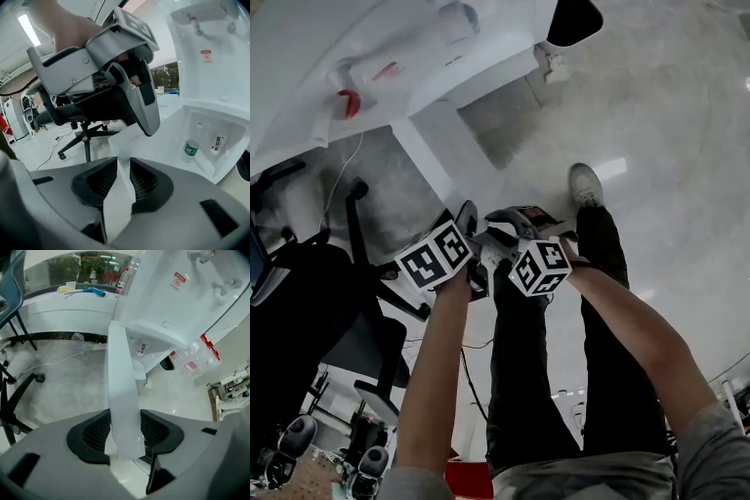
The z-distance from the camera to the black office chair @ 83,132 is 24.9 in.
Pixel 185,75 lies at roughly 6.6 in from the camera.
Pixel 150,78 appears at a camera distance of 3.4 in.
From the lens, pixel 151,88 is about 3.5 in away.
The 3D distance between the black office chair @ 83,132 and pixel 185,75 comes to 30.7 in.
